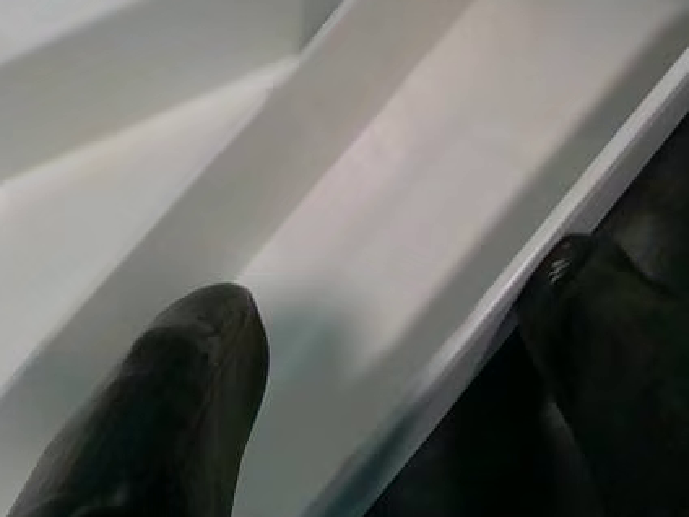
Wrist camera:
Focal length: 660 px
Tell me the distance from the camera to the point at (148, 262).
Approximately 13.1 cm
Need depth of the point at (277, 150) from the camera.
Approximately 13.5 cm
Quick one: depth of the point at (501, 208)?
Approximately 13.0 cm
